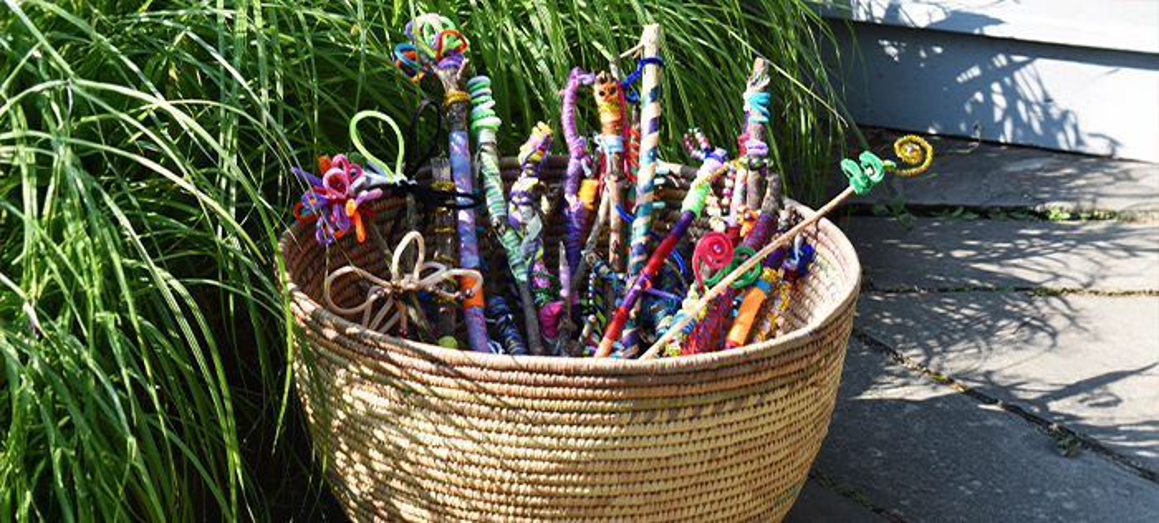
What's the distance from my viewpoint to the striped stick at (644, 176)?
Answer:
~1.28 meters
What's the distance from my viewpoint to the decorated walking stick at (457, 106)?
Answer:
~1.28 meters
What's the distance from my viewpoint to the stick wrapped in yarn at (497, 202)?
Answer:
~1.30 meters
